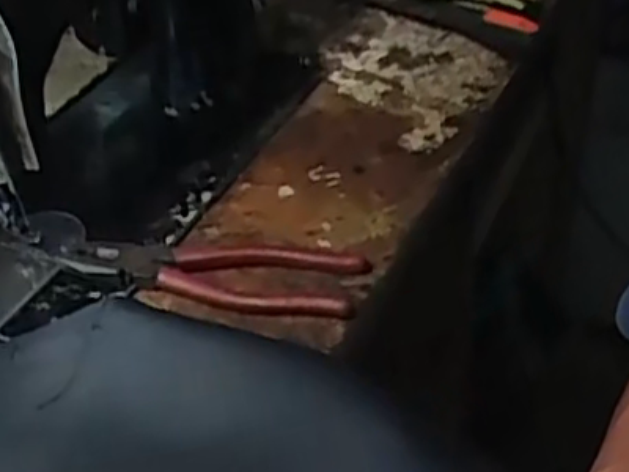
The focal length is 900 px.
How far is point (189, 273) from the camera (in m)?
0.573
